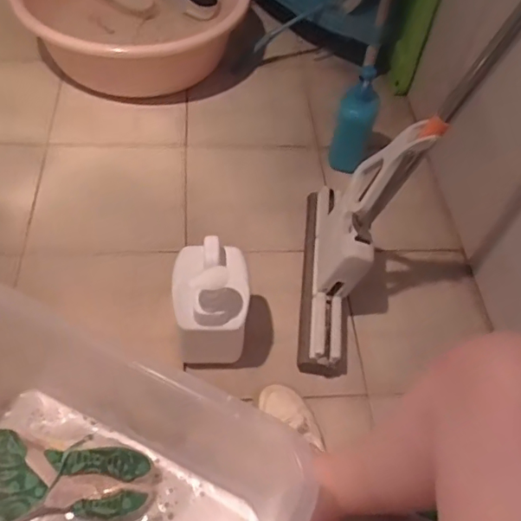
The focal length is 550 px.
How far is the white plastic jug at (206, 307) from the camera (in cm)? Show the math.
Opposite edges: (210, 235), (210, 363)
Real size: about 20.7 cm
Apparent size = 363 - 235 = 128 px
Distance = focal length * real size / apparent size = 550 * 20.7 / 128 = 88.9 cm
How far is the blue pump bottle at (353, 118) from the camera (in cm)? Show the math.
Opposite edges: (369, 65), (342, 172)
Real size: about 23.1 cm
Apparent size = sqrt((369 - 342)^2 + (172 - 65)^2) = 110 px
Distance = focal length * real size / apparent size = 550 * 23.1 / 110 = 115.5 cm
